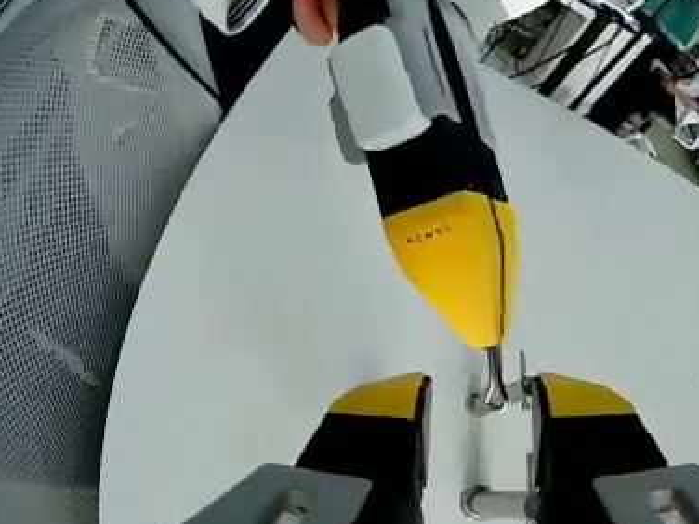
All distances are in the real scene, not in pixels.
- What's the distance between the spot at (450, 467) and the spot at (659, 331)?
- about 0.305 m
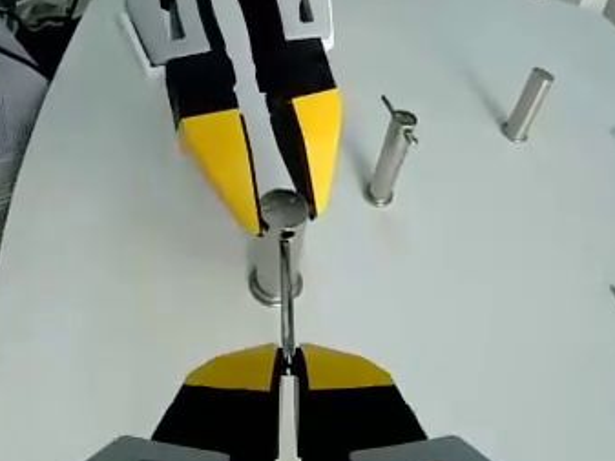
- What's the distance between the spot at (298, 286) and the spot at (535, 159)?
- about 0.232 m
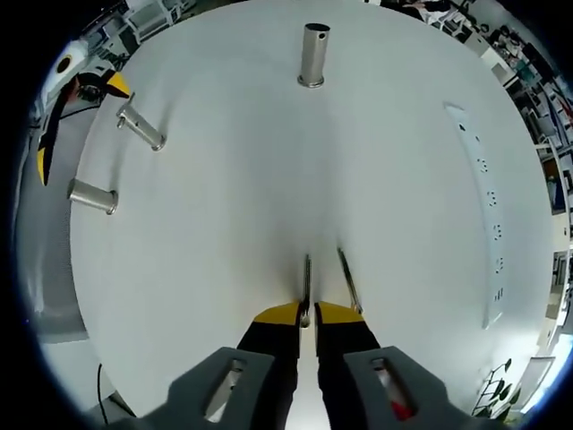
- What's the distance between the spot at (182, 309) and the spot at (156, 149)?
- about 0.146 m
